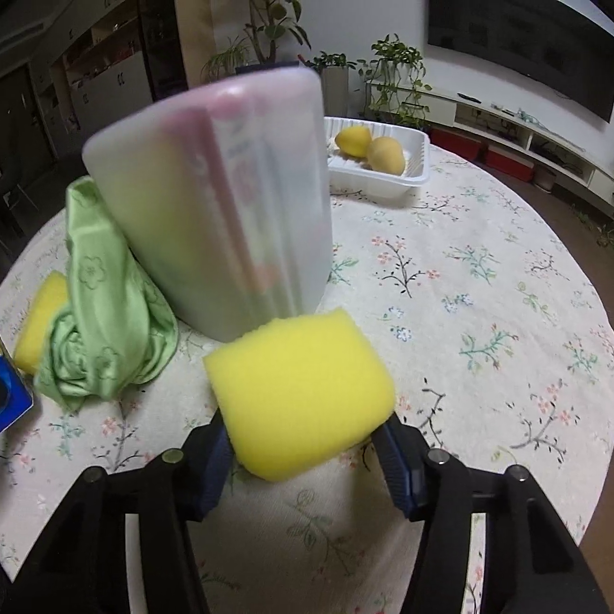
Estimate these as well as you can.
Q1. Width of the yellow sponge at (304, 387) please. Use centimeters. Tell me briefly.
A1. Best guess: 6.3 centimeters.

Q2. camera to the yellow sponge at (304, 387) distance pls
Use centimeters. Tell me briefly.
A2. About 10.2 centimeters from the camera.

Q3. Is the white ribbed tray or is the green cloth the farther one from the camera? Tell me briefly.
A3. The white ribbed tray is the farther one.

